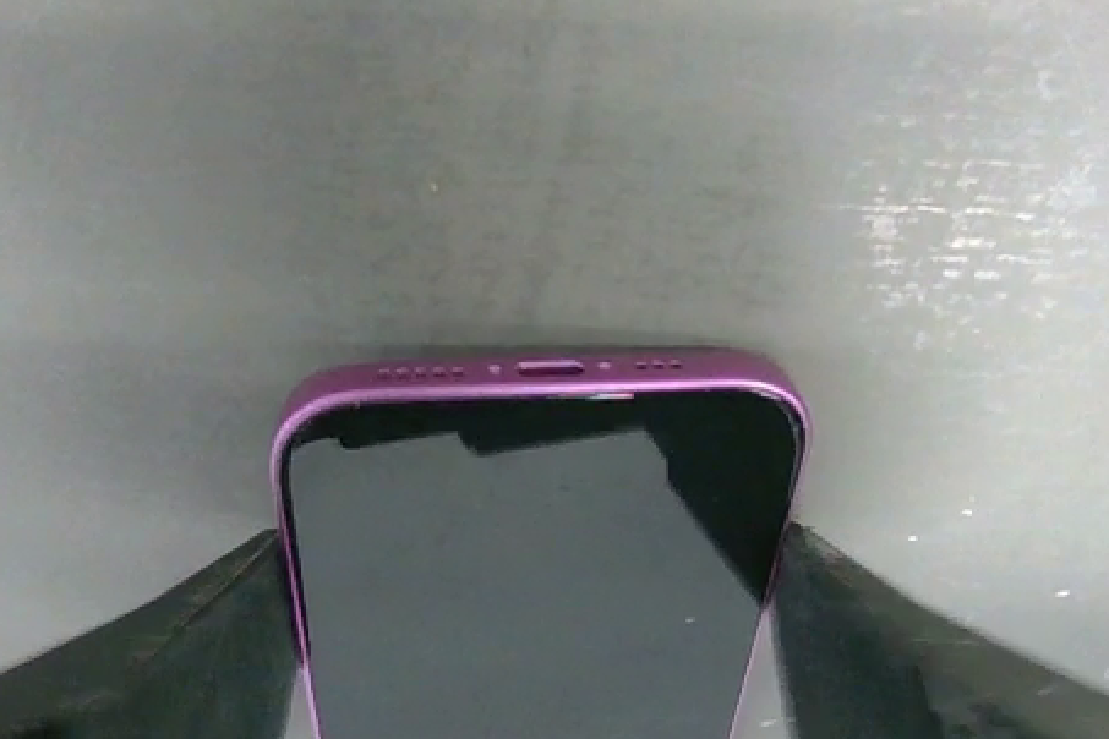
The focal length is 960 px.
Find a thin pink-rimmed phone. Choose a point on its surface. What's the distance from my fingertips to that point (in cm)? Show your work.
Where the fingertips would meet: pixel (535, 555), depth ~ 14.9 cm
Thin pink-rimmed phone: pixel (530, 539), depth ~ 13.9 cm
Ahead = object depth - fingertip depth = 13.9 - 14.9 = -1.0 cm
Right of the fingertips ~ -0.1 cm
Down from the fingertips ~ -0.4 cm
Straight-line distance = sqrt(ahead**2 + right**2 + down**2) = sqrt((-1.0)**2 + (-0.1)**2 + (-0.4)**2) = 1.1 cm
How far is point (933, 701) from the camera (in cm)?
10.3
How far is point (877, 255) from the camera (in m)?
0.119
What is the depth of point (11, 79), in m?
0.111
